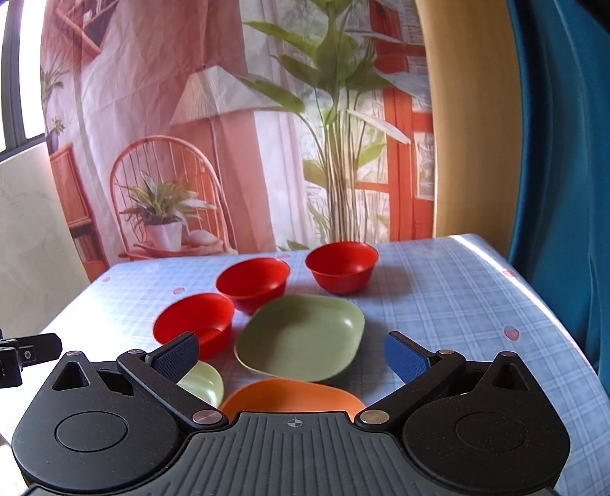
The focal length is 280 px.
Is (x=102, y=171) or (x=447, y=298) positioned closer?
(x=447, y=298)

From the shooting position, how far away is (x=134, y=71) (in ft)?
1.78

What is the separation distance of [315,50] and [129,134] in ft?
1.78

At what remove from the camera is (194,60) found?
518mm

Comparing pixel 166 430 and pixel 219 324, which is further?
pixel 219 324

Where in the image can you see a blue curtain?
(564,152)

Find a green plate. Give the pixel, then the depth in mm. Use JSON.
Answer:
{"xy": [300, 337], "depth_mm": 361}

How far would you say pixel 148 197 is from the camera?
2.383ft

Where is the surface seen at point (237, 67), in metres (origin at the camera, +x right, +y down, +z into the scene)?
(-0.132, -0.448, 0.519)

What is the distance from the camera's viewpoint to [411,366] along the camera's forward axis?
9.8 cm

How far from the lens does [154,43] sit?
19.62 inches

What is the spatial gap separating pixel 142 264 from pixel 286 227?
1.314 ft

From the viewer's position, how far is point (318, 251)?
1.595ft

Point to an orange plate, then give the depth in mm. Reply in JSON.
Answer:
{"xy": [289, 395], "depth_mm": 249}

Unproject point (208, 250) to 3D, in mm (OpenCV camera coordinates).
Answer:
(-244, -48, 774)

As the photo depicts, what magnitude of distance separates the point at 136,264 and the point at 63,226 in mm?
566

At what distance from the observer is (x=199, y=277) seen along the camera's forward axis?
56.8 cm

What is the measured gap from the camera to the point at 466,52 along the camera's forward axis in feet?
1.37

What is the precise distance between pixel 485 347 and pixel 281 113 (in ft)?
1.91
